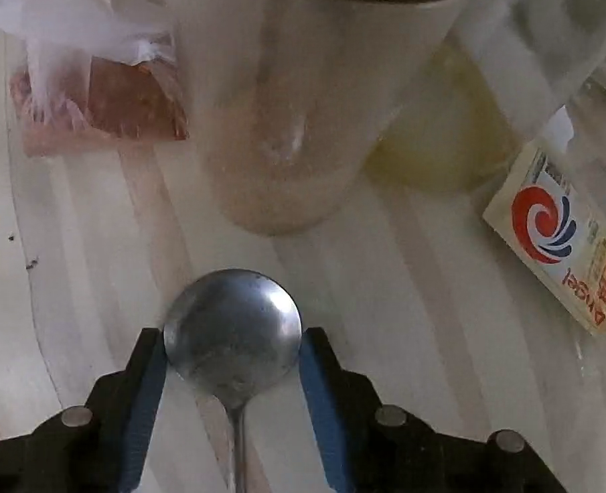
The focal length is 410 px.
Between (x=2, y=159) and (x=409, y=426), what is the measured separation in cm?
16.0

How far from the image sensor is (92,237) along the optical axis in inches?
4.80

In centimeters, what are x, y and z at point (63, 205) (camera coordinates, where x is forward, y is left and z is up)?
(12.3, 8.1, 1.4)

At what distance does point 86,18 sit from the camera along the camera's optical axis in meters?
0.084

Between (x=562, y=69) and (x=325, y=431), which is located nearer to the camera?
(x=325, y=431)

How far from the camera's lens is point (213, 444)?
113 millimetres

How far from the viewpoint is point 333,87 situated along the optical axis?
0.062m

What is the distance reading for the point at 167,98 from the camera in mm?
121

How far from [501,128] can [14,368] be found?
203mm

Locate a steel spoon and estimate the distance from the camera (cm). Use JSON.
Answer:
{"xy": [233, 333], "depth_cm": 11.5}

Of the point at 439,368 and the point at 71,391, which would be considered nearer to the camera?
the point at 71,391

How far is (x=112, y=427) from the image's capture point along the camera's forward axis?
7.2cm

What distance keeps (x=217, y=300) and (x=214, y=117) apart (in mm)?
57

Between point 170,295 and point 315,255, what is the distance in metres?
0.048

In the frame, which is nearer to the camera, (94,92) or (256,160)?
(256,160)

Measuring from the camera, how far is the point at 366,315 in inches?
5.16

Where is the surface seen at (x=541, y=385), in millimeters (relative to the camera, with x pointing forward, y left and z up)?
(135, -96, -54)

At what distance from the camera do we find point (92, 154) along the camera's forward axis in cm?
12.9
